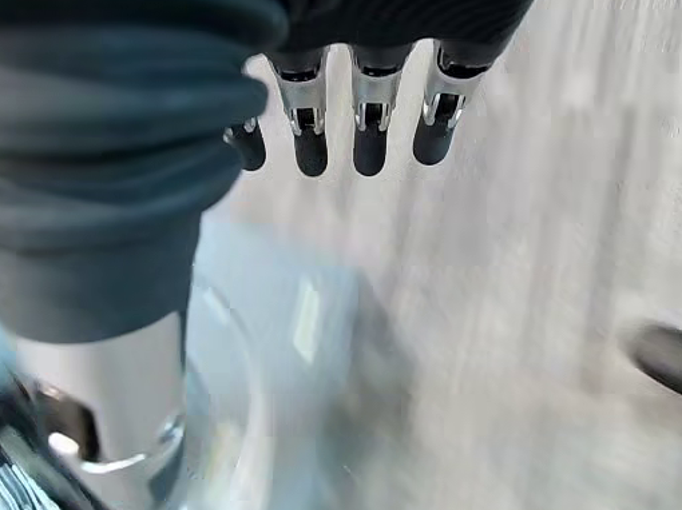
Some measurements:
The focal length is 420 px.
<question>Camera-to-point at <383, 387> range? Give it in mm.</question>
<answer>641 mm</answer>
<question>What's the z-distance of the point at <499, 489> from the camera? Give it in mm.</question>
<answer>547 mm</answer>
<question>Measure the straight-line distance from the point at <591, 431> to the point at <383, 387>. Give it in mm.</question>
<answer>273 mm</answer>
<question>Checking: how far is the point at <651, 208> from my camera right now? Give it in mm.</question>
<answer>526 mm</answer>
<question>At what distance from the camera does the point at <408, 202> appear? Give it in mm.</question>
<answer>670 mm</answer>
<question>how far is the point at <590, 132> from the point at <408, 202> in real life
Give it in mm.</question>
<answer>259 mm</answer>
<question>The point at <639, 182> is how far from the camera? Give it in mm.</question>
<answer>536 mm</answer>
